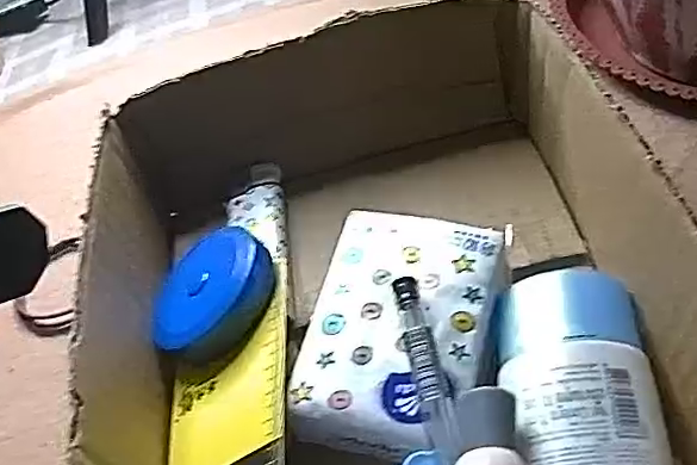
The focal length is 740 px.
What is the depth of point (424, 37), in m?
0.265
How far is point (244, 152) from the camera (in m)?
0.288
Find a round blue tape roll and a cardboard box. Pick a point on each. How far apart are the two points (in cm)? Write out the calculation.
Round blue tape roll: pixel (219, 287), depth ≈ 23.5 cm
Cardboard box: pixel (458, 110), depth ≈ 29.1 cm
Offset across the image ≈ 11.4 cm
Depth offset = 29.1 − 23.5 = 5.6 cm
Straight-line distance = √(offset across the image² + depth offset²) = √(11.4² + 5.6²) = 12.7 cm
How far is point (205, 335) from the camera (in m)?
0.230
